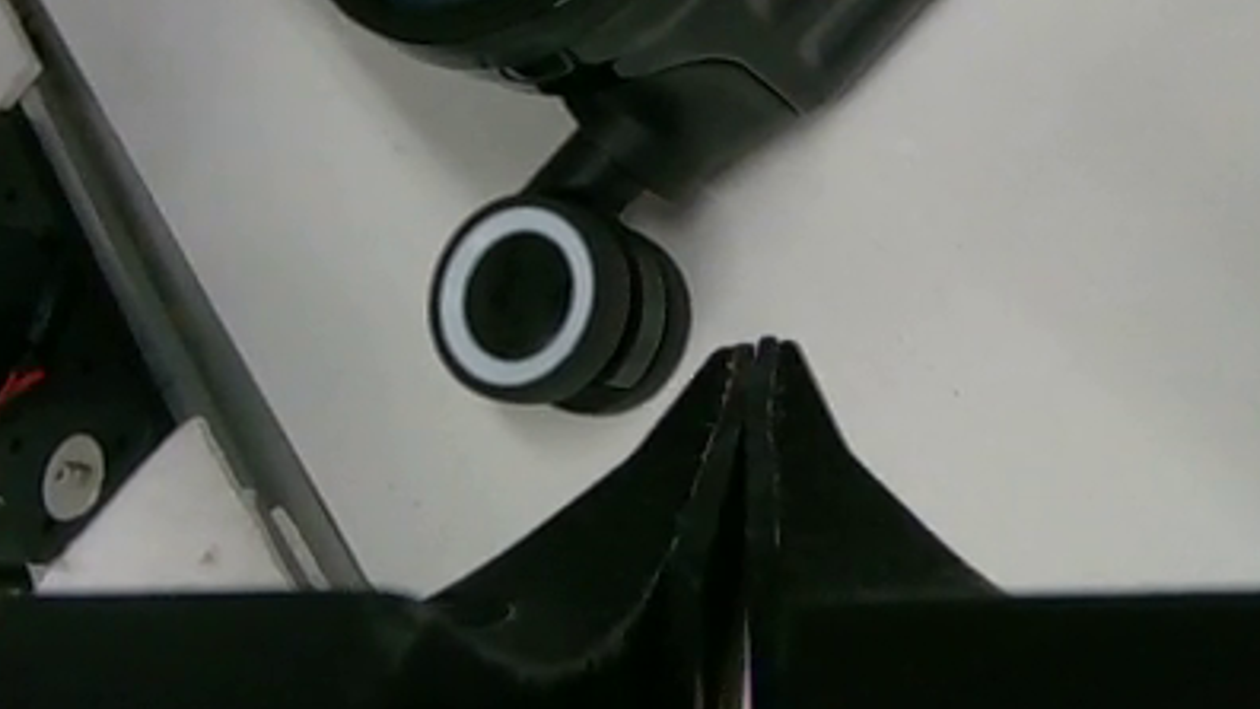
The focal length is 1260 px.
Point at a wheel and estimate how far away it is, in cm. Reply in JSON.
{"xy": [558, 309], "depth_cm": 31.4}
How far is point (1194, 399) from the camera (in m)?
0.284
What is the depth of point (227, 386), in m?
0.424
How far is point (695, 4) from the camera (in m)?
0.275
